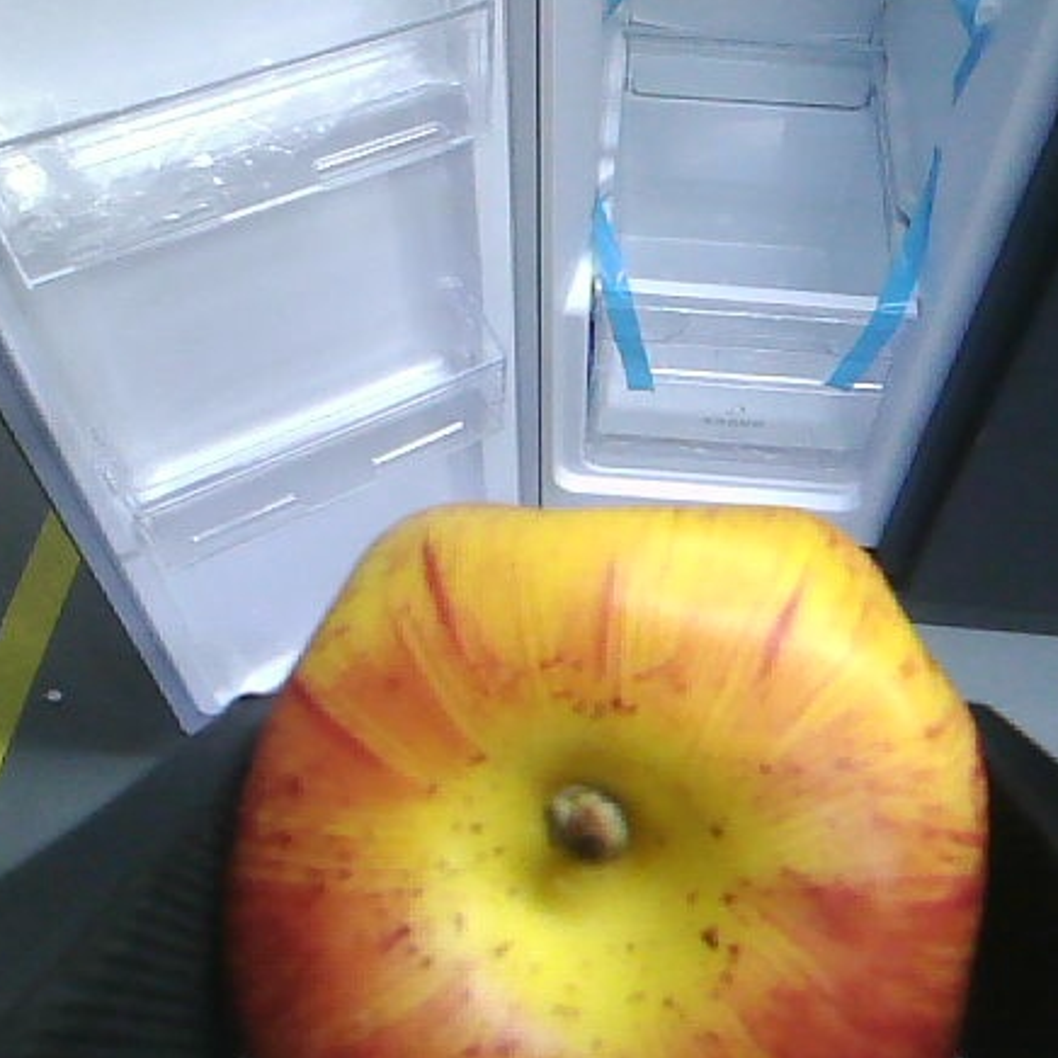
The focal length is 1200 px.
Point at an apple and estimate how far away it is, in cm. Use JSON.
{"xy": [607, 792], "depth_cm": 8.6}
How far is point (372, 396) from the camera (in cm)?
89.7
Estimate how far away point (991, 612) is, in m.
1.268
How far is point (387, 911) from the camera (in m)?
0.082
